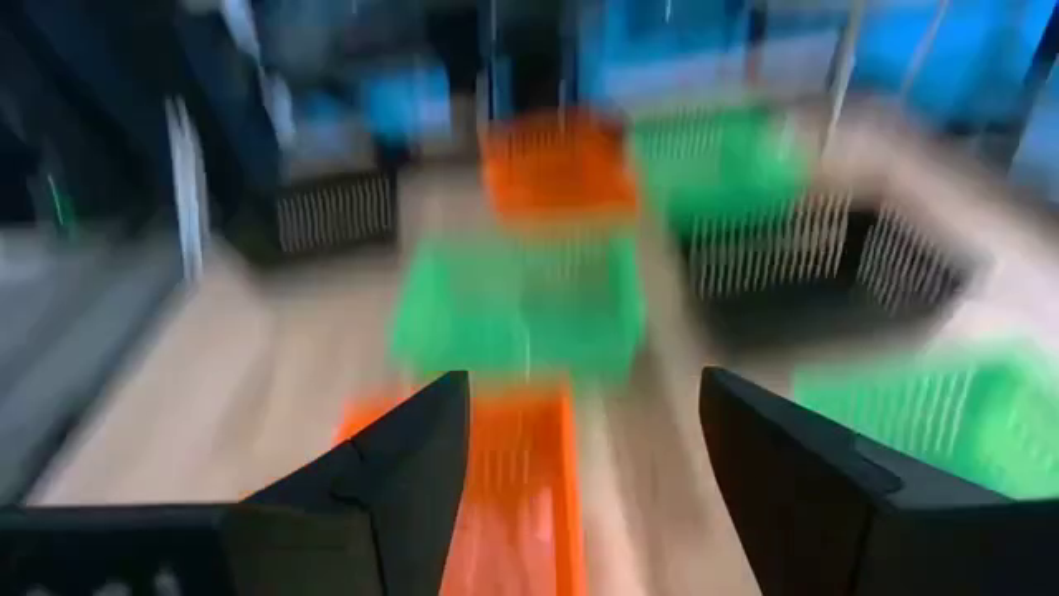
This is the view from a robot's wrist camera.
In this picture, how far from the camera is the black basket at column 818, row 272?
A. 20.3 cm
B. 40.1 cm
C. 56.3 cm
D. 28.5 cm
B. 40.1 cm
What's the minimum gripper opening that fits around the green basket at column 520, row 308?
A. 15.4 cm
B. 9.7 cm
B. 9.7 cm
What is the longest measurement of the green basket at column 520, row 308?
A. 15.6 cm
B. 63.1 cm
C. 31.3 cm
D. 127.0 cm
A. 15.6 cm
Estimate the true distance between the black basket at column 818, row 272 and the green basket at column 520, row 308.
A. 10.7 cm
B. 15.5 cm
C. 22.5 cm
D. 7.4 cm
C. 22.5 cm
